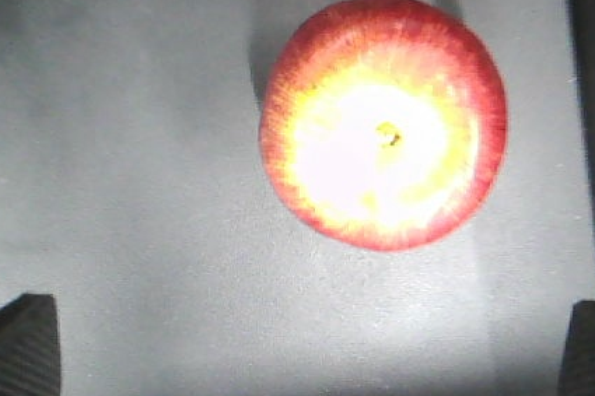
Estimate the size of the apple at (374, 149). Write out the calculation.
True span: about 7.1 cm
Endpoints: (344, 241), (423, 4)
Span in pixels = sqrt((423 - 344)^2 + (241 - 4)^2) = 250 px
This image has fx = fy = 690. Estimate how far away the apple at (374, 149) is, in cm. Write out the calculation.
Distance from the camera = focal length * true span / span in pixels = 690 * 7.1 / 250 = 19.6 cm
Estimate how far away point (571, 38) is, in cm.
25.1
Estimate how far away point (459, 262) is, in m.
0.272
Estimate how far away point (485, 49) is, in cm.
19.8
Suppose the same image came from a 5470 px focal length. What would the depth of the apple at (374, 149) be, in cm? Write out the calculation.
Distance from the camera = focal length * true span / span in pixels = 5470 * 7.1 / 250 = 155.3 cm
